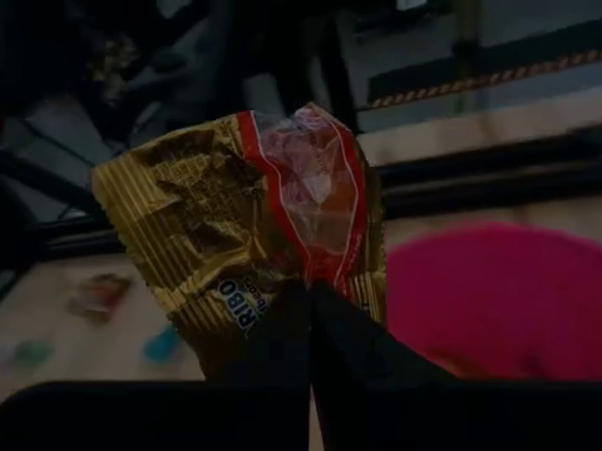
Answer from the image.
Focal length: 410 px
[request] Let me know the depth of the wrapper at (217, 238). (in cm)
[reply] 10.6 cm
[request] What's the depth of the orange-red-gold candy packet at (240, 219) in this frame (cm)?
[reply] 10.7 cm
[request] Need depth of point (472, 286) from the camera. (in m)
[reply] 0.223 m
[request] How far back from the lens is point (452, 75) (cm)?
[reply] 234.8 cm
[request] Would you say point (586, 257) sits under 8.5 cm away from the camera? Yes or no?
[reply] no
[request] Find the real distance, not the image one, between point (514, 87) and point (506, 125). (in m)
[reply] 1.973 m
